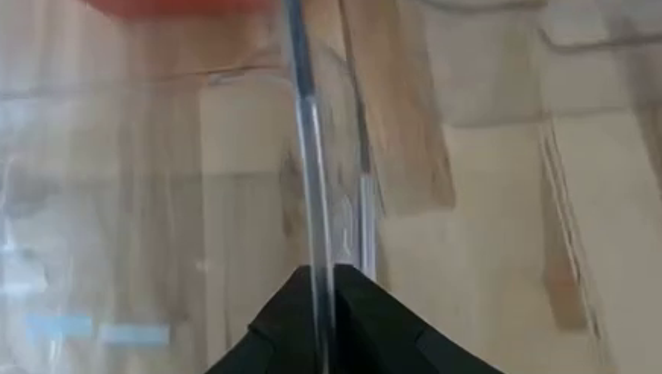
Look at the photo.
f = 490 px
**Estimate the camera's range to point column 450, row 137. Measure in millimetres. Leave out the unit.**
260

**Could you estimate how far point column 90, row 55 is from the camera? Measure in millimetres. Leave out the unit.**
317

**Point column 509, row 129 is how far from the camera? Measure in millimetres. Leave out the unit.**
256

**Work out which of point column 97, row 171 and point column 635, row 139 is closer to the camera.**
point column 635, row 139

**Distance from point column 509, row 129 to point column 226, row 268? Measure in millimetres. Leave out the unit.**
161

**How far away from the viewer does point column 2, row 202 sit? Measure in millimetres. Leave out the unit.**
292

